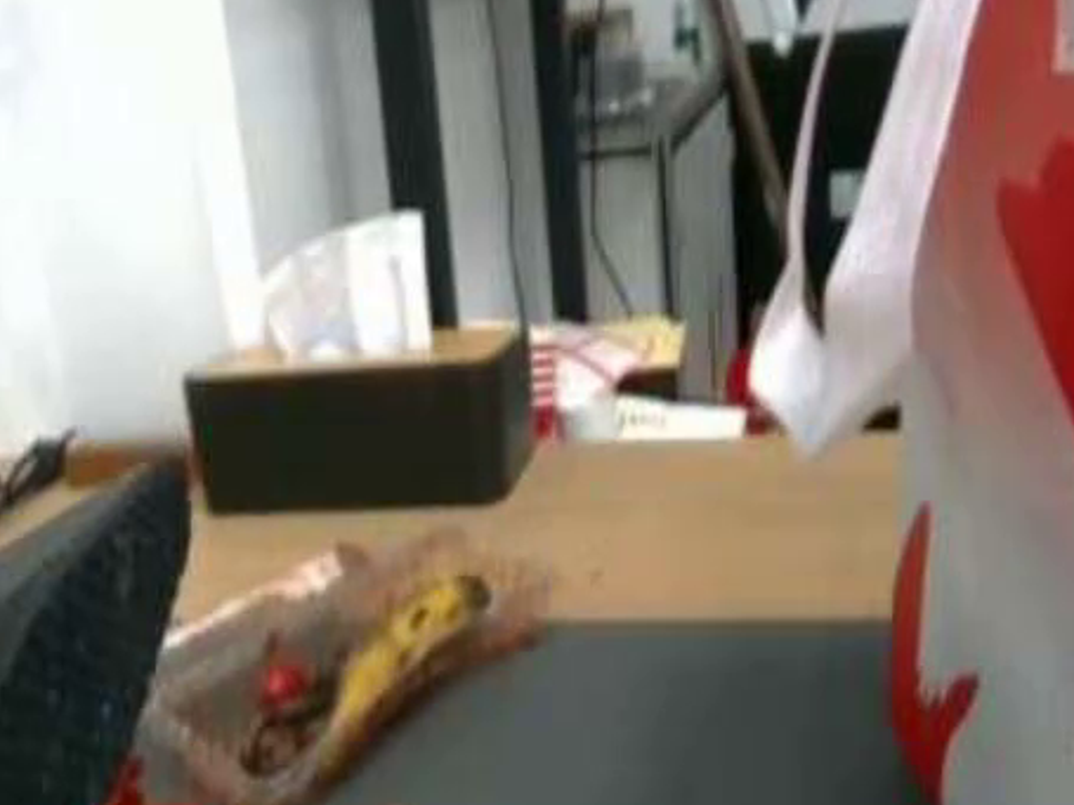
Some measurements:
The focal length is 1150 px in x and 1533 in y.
### Give me the longest visible dimension of the tissue box at pixel [407, 428]. In centimetres, please. Round it.
In the real world, the longest dimension of the tissue box at pixel [407, 428] is about 24 centimeters.

### Give me the range from the camera to the tissue box at pixel [407, 428]. In centimetres, please. Round it.
From the lens, the tissue box at pixel [407, 428] is about 77 centimeters away.

